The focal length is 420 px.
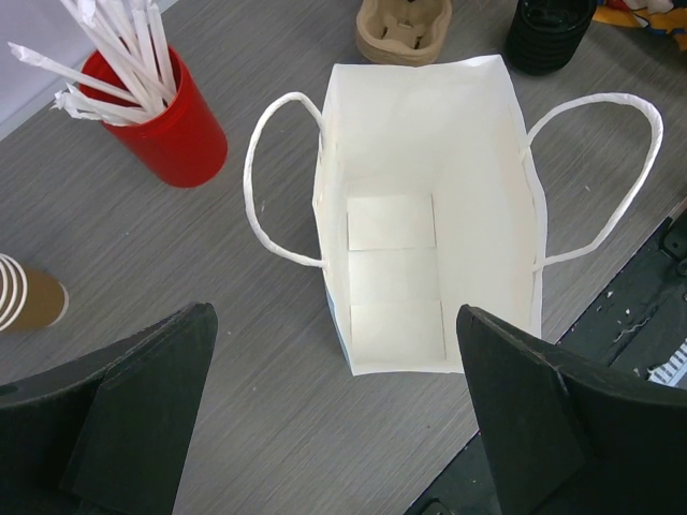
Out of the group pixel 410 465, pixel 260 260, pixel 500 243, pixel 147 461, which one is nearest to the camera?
pixel 147 461

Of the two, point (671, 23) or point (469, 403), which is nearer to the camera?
point (469, 403)

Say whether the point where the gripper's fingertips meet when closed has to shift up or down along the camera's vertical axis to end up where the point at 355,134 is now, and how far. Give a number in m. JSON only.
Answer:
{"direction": "up", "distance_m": 0.129}

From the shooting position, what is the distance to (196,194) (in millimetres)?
547

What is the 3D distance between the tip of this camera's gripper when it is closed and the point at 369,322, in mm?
367

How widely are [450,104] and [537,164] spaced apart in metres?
0.28

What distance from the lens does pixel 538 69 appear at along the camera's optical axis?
557mm

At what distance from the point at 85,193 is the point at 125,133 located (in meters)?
0.19

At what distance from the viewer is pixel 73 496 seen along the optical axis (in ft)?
0.24

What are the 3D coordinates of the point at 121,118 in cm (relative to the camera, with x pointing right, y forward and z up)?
(-21.0, 39.3, 13.3)

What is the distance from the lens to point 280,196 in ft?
1.79

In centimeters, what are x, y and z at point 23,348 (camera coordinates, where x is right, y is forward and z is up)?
(-39.2, 50.8, -10.8)

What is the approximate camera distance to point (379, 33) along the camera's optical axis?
22.27 inches

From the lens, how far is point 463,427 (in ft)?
1.58

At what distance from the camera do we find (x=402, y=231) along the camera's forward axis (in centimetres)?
53.2

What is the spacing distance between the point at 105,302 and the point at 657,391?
56.9 cm

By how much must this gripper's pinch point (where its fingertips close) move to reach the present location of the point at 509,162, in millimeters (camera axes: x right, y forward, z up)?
(118, 143, 86)

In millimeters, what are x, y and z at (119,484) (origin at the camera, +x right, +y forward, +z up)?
(-46, 85, -46)

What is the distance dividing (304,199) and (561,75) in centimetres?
39.6

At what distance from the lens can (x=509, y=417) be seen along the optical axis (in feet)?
0.34

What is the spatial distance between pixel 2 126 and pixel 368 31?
518 millimetres

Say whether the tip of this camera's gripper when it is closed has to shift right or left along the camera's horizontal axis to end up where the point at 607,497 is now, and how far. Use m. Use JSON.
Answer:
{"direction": "right", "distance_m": 0.047}

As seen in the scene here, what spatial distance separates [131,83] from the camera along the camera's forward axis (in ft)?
1.45

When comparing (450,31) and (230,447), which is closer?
(230,447)

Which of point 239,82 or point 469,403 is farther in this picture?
point 239,82

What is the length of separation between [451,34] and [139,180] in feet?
1.56

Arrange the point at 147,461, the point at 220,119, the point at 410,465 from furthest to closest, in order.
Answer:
the point at 220,119, the point at 410,465, the point at 147,461
